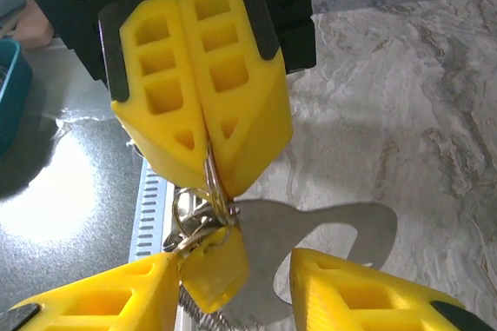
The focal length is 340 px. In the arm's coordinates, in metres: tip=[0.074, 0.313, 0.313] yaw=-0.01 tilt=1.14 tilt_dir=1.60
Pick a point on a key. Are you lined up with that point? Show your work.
Key: at (215, 270)
Going straight down, the gripper lands at: (236, 272)
Error right in the image ≈ -0.006 m
Error up in the image ≈ 0.001 m
Image right, in the arm's axes = (cos(yaw), sin(yaw)) = (cos(-0.01), sin(-0.01)) = (1.000, -0.010)
Image up, in the arm's axes = (-sin(yaw), cos(yaw)) = (0.010, 1.000)
Move = error right × image right + error up × image up = -0.006 × (1.000, -0.010) + 0.001 × (0.010, 1.000) = (-0.006, 0.001) m
New position = tip + move = (0.074, 0.313) + (-0.006, 0.001) = (0.068, 0.314) m
Length of the move = √((-0.006)² + 0.001²) = 0.006 m
Lined up (within 0.02 m)? 0.006 < 0.02, so yes
